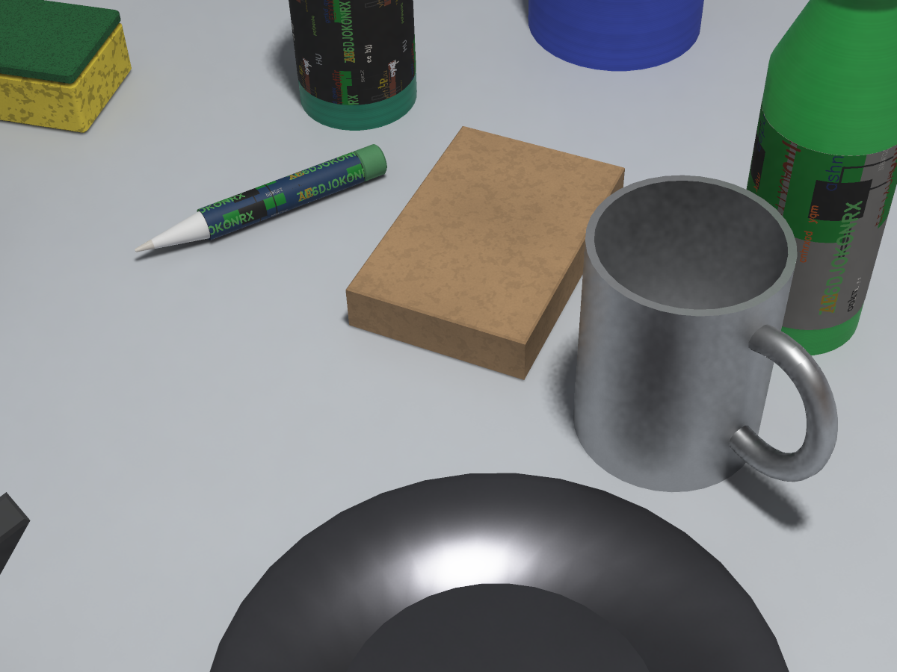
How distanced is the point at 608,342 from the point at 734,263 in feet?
0.222

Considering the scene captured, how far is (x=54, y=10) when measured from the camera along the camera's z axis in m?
0.674

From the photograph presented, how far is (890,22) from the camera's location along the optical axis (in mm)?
456

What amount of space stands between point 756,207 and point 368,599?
0.190 metres

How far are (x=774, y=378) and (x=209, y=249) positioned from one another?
0.807 feet

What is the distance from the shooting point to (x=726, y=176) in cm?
63.1

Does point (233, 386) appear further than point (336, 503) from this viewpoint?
Yes

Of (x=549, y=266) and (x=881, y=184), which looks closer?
(x=881, y=184)

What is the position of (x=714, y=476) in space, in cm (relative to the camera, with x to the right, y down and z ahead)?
(9.7, 5.1, 50.5)

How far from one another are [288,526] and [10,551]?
185 millimetres

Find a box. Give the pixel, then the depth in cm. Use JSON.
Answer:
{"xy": [484, 252], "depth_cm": 56.7}

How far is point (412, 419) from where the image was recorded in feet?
1.750

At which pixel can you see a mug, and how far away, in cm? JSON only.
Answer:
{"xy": [691, 365], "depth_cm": 45.7}

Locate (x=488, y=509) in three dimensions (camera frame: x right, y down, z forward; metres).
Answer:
(0.014, 0.061, 0.487)

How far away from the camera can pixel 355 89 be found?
0.643 m

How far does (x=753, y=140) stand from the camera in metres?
0.649

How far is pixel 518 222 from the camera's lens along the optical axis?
1.900 feet

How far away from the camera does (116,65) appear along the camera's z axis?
680mm

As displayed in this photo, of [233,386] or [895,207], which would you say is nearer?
[233,386]
